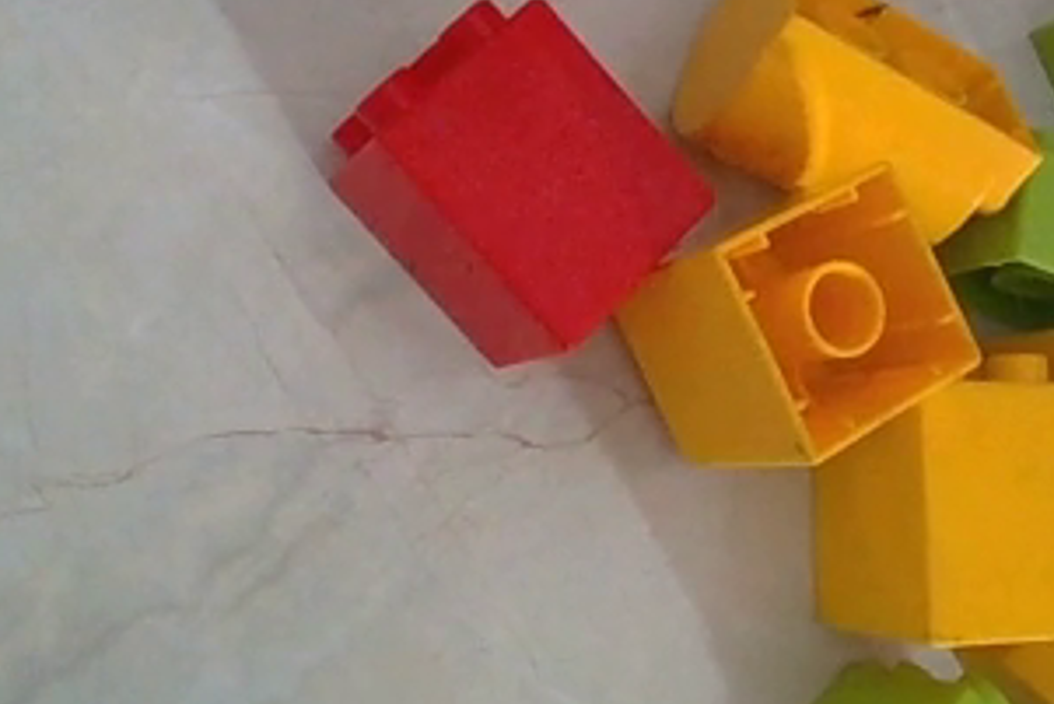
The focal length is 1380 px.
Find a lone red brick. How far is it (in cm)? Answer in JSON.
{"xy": [519, 176], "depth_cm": 18.2}
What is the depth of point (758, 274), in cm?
19.3
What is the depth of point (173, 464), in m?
0.190
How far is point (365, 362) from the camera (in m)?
0.202
